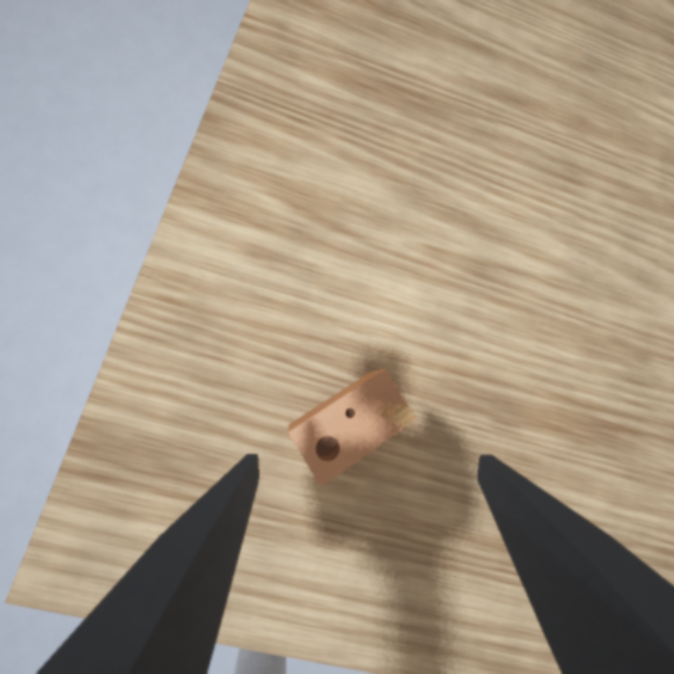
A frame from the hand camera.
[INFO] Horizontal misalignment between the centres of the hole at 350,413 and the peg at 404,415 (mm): 26 millimetres
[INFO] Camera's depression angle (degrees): 79°
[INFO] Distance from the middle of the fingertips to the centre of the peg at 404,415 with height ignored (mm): 38 millimetres
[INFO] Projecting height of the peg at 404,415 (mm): 34 millimetres
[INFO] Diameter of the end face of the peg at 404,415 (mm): 12 millimetres
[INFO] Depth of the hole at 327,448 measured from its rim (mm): 18 millimetres
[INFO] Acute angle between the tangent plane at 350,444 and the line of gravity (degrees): 90°
